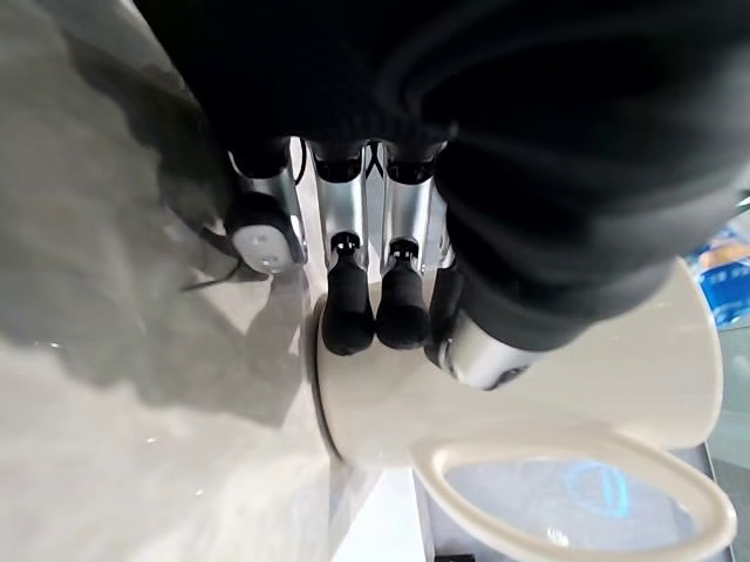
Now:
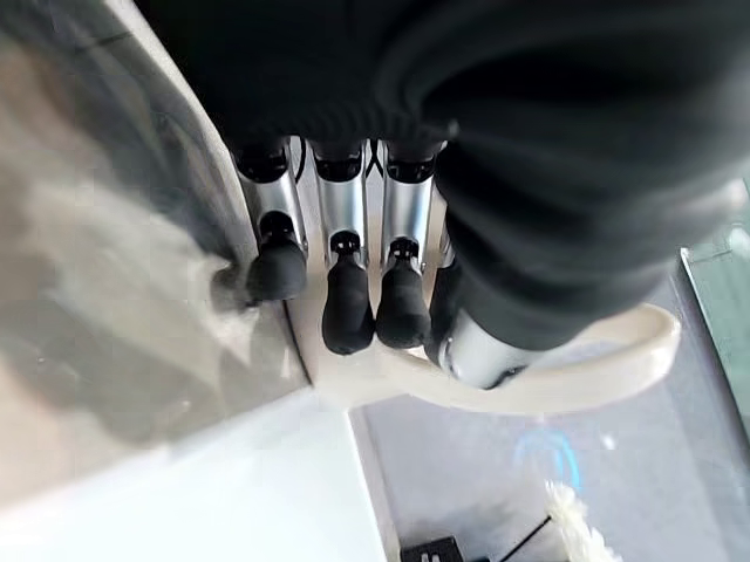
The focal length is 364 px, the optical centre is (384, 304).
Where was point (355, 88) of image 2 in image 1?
on the gripper
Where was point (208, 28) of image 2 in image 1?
on the gripper
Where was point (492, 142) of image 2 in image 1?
on the gripper
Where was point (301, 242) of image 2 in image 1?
on the gripper
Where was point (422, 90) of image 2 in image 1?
on the gripper
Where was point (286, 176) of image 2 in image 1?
on the gripper
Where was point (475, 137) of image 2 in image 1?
on the gripper
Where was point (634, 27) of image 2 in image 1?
on the gripper
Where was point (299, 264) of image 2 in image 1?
on the gripper
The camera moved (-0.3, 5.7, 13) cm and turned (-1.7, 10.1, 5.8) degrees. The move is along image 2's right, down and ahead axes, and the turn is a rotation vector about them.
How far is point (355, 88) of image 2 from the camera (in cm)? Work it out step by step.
In image 1: it moves with the camera, so can't triangulate
Depth ≈ 6.0 cm
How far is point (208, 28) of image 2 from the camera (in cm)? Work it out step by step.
In image 1: it moves with the camera, so can't triangulate
Depth ≈ 5.7 cm
